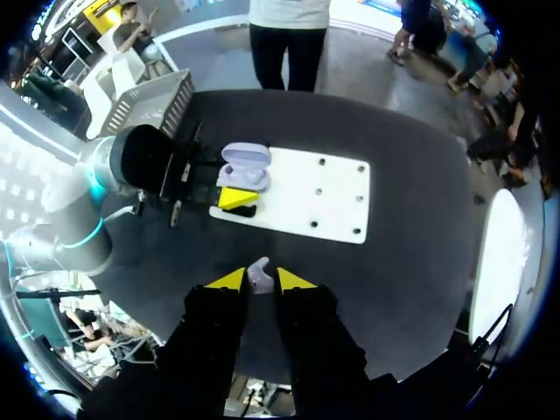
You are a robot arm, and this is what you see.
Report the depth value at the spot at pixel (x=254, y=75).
133 cm

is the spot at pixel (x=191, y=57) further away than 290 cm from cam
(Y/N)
N

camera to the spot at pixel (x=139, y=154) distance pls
15 cm

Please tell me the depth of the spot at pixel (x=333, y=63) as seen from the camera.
127 cm

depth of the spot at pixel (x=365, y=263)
29 cm

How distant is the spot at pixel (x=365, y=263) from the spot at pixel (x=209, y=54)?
229 cm

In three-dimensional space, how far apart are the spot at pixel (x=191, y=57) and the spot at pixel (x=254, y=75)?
86 cm

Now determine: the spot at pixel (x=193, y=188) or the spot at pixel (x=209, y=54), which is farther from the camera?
the spot at pixel (x=209, y=54)

